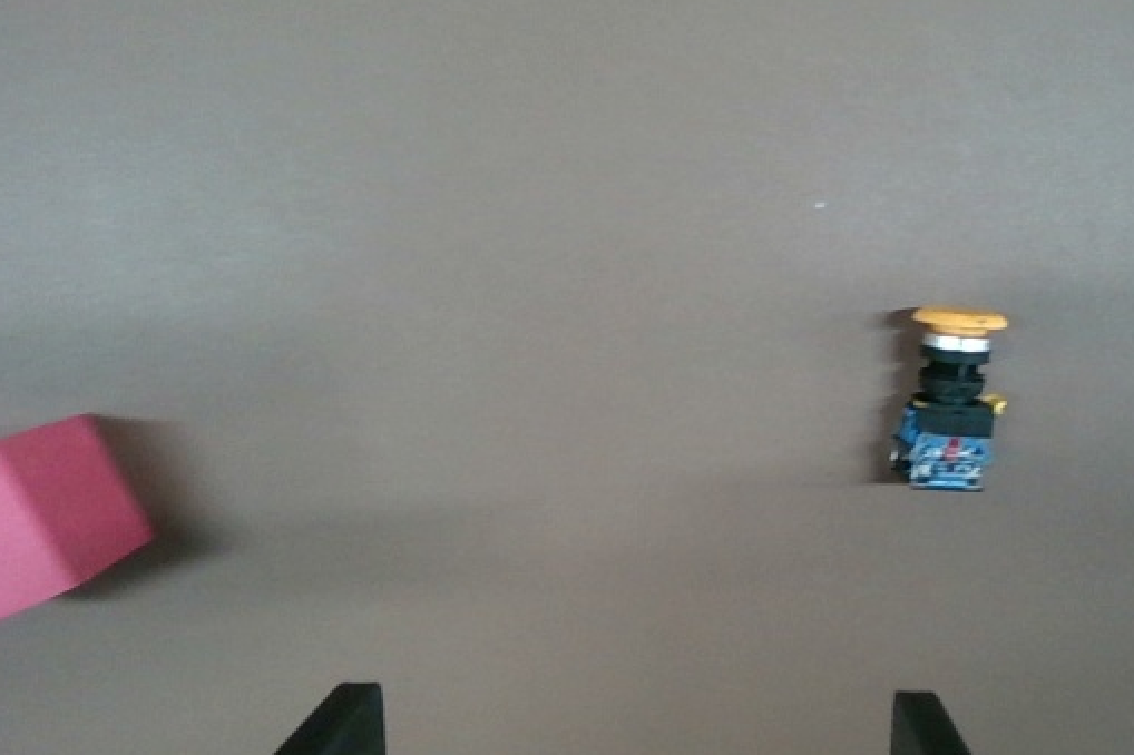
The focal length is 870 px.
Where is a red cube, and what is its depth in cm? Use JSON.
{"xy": [52, 520], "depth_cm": 30.8}
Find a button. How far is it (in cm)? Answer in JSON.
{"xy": [947, 399], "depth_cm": 37.2}
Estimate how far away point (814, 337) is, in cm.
38.6
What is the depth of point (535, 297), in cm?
36.8
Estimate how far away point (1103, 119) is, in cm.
38.5
